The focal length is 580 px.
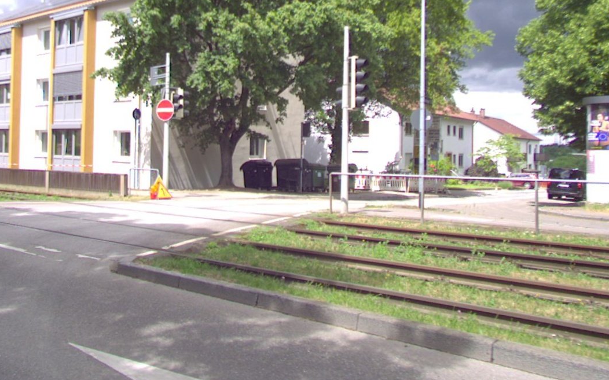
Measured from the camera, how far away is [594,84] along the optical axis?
2353 cm

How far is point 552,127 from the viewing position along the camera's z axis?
2495cm

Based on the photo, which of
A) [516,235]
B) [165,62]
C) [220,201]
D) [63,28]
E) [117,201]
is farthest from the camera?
[63,28]

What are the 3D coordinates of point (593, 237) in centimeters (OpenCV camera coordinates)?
(466, 72, 1027)

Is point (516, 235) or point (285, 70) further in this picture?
point (285, 70)

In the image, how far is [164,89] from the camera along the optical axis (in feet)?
53.6

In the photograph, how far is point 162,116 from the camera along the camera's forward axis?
65.0ft

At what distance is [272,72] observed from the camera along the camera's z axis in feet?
67.7

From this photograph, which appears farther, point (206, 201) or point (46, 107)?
point (46, 107)

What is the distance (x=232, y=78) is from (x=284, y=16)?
2742 mm

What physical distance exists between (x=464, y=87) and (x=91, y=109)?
23.1 m

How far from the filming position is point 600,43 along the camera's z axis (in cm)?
2366

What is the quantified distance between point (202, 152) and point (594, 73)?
15.7 metres

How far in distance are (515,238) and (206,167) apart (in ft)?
59.0

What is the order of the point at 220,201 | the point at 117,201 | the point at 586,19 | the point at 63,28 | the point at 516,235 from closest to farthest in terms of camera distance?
1. the point at 516,235
2. the point at 117,201
3. the point at 220,201
4. the point at 586,19
5. the point at 63,28

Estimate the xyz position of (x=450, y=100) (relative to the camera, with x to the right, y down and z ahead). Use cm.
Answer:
(831, -506, 3449)

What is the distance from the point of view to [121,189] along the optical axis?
16.6 m

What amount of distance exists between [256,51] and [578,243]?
40.6 feet

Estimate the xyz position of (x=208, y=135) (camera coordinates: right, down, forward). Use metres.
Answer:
(-3.91, -2.15, 23.06)

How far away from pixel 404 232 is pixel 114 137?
17.8 m

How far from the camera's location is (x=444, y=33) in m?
32.7

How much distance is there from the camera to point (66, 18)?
25947 mm

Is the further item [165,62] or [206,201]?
[165,62]
